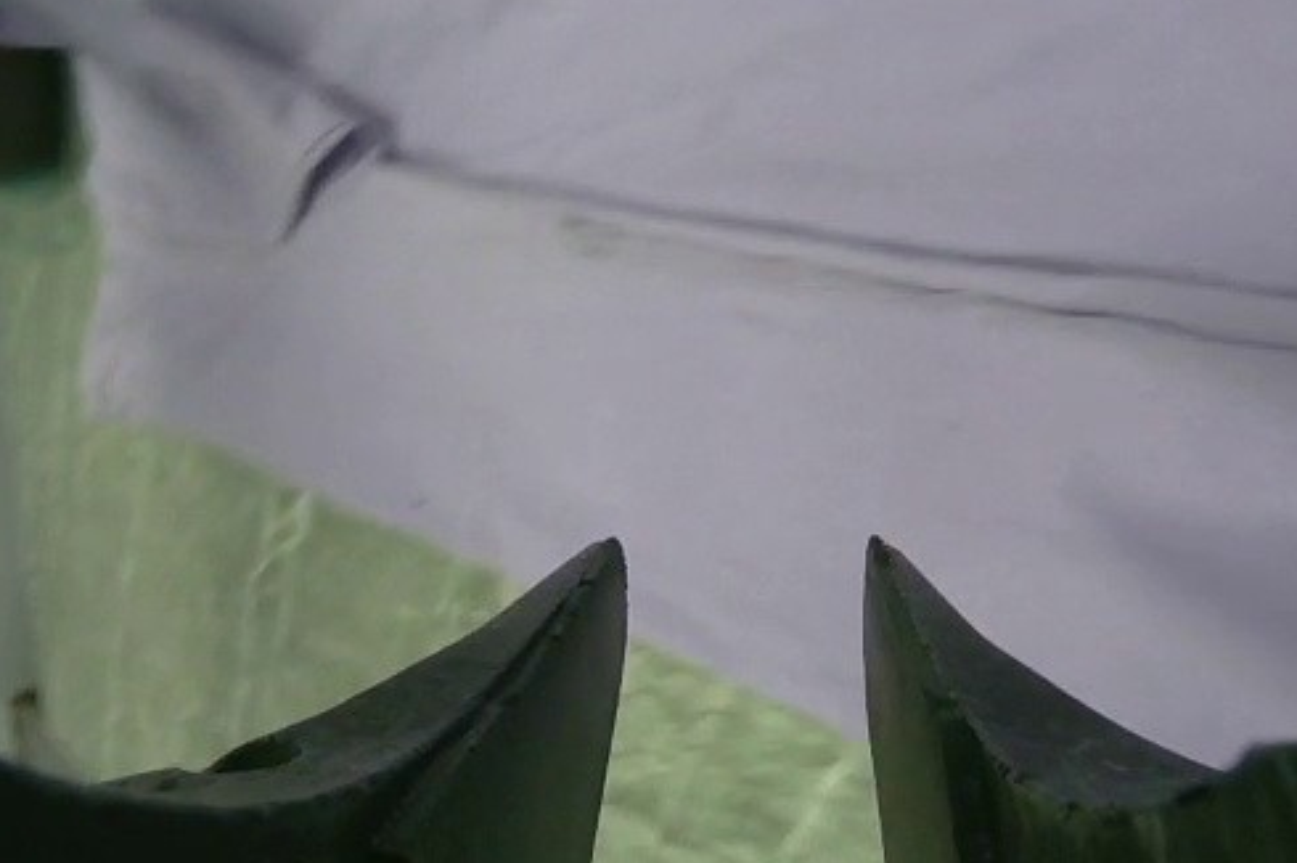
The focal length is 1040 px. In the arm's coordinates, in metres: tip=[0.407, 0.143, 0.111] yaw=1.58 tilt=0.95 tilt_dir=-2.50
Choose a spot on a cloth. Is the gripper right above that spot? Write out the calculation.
Cloth: at (1070, 205)
Where the gripper would land: (1041, 471)
Error right in the picture ≈ 0.005 m
Error up in the picture ≈ 0.055 m
Picture right, in the arm's axes = (cos(yaw), sin(yaw)) = (cos(1.58), sin(1.58)) = (-0.009, 1.000)
Picture up, in the arm's axes = (-sin(yaw), cos(yaw)) = (-1.000, -0.009)
Move = error right × picture right + error up × picture up = 0.005 × (-0.009, 1.000) + 0.055 × (-1.000, -0.009) = (-0.055, 0.005) m
New position = tip + move = (0.407, 0.143) + (-0.055, 0.005) = (0.352, 0.148) m
Length of the move = √((-0.055)² + 0.005²) = 0.055 m
Lined up (within 0.02 m)? 0.055 ≥ 0.02, so no
